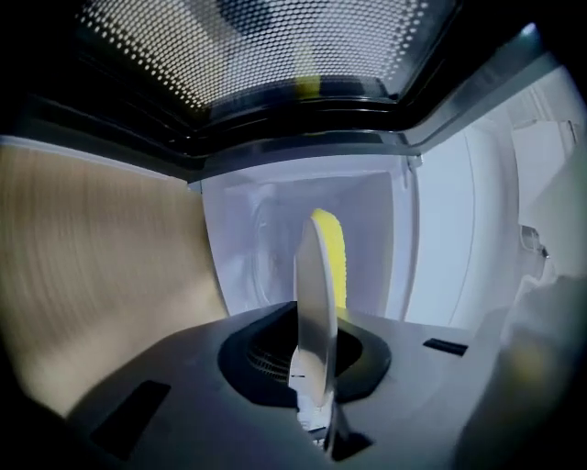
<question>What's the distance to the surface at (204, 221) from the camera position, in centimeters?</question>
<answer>about 14.2 cm</answer>
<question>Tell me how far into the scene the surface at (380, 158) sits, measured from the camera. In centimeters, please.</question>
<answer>about 10.2 cm</answer>
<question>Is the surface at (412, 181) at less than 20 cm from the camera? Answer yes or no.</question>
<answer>yes</answer>
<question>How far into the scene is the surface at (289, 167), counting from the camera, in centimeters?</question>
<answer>about 12.0 cm</answer>
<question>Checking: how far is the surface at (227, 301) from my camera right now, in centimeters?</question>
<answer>about 15.2 cm</answer>
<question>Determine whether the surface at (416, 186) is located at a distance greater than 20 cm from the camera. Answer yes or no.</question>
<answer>no</answer>
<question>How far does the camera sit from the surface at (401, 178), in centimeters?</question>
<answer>about 10.9 cm</answer>
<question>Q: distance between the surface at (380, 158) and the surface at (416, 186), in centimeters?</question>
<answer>about 4.7 cm</answer>
